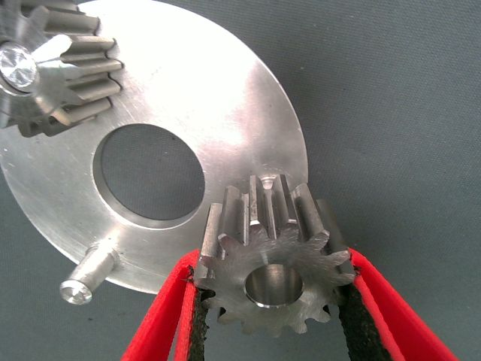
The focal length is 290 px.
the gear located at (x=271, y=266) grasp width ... 3.4 centimeters
